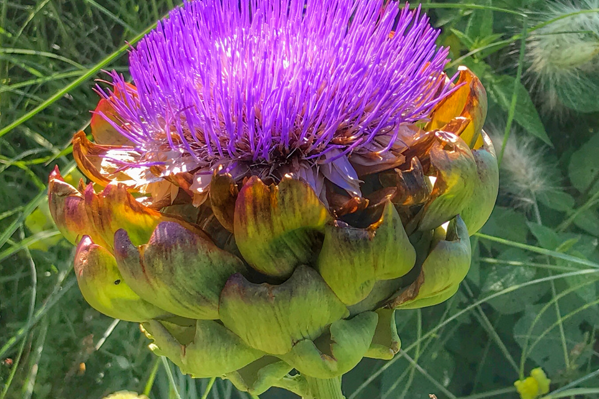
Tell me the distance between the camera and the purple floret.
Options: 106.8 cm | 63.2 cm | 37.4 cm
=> 37.4 cm
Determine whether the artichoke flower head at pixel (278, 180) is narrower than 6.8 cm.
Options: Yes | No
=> No
